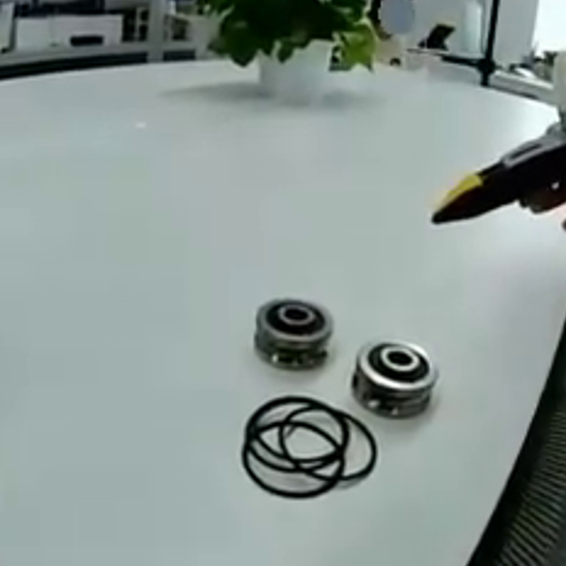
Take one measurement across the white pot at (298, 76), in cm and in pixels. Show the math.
True size ≈ 13.0 cm
Edges: (262, 73), (330, 73)
Size in pixels = 330 - 262 = 68 px
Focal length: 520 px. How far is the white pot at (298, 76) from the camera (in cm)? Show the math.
Depth = focal length × true size / size in pixels = 520 × 13.0 / 68 = 99.4 cm
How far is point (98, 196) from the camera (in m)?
0.451
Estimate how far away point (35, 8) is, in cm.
223.2
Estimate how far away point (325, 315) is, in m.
0.281
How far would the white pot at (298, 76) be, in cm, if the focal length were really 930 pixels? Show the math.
Depth = focal length × true size / size in pixels = 930 × 13.0 / 68 = 177.8 cm
